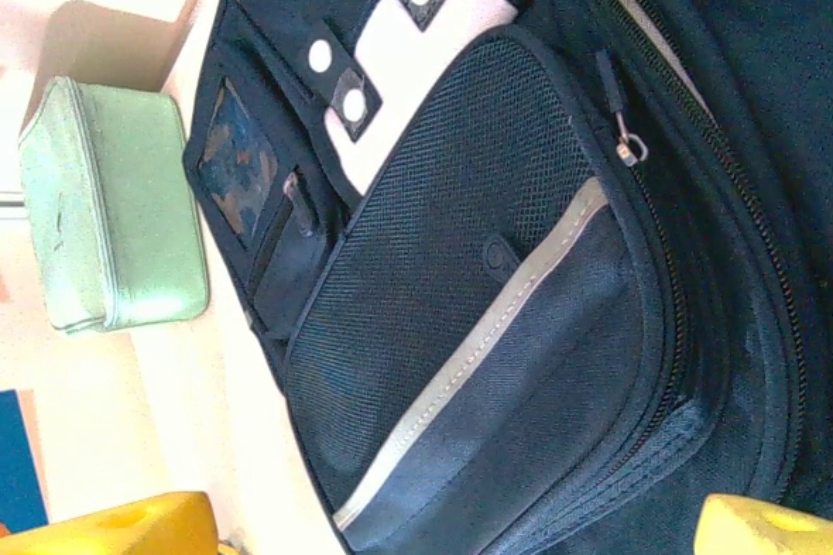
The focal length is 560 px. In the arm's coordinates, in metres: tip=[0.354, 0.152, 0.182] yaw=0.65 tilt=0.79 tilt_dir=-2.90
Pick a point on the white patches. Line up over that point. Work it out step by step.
White patches: pixel (379, 71)
Spot straight below the gripper: (644, 414)
Gap right in the image ≈ -0.140 m
Gap up in the image ≈ 0.115 m
Image right, in the arm's axes = (cos(yaw), sin(yaw)) = (cos(0.65), sin(0.65)) = (0.796, 0.605)
Image up, in the arm's axes = (-sin(yaw), cos(yaw)) = (-0.605, 0.796)
Move = gap right × image right + gap up × image up = -0.140 × (0.796, 0.605) + 0.115 × (-0.605, 0.796) = (-0.181, 0.007) m
Goal = tip + move = (0.354, 0.152) + (-0.181, 0.007) = (0.173, 0.159) m
Length of the move = √((-0.181)² + 0.007²) = 0.181 m
Lined up before the move (within 0.02 m)? 0.181 ≥ 0.02, so no
